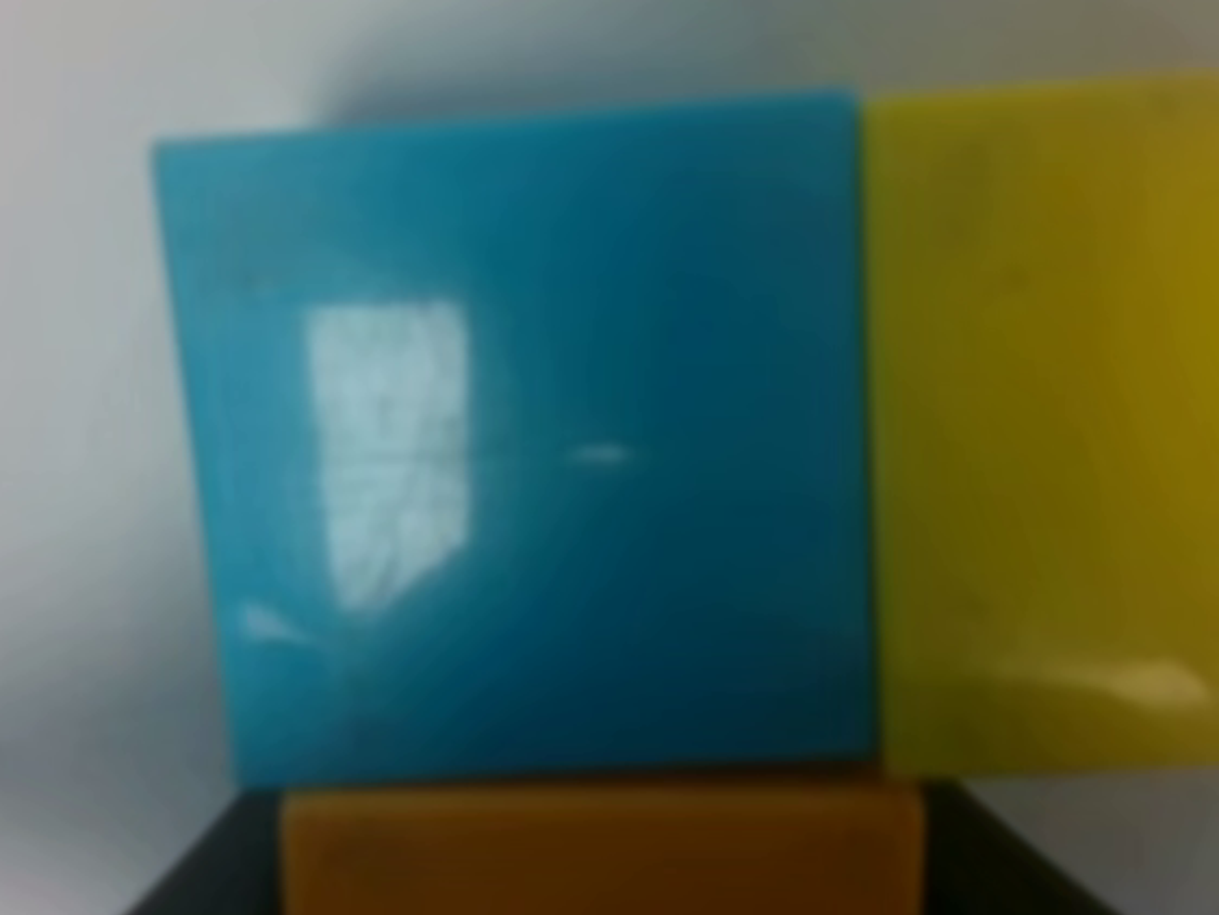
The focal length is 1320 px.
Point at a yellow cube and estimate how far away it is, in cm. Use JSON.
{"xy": [1046, 428], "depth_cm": 8.5}
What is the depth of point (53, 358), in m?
0.12
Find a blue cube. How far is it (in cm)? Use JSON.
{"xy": [525, 441], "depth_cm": 8.5}
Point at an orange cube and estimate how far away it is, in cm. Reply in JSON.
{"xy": [601, 872], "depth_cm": 8.9}
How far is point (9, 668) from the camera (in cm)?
12.9
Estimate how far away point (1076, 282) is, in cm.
8.5
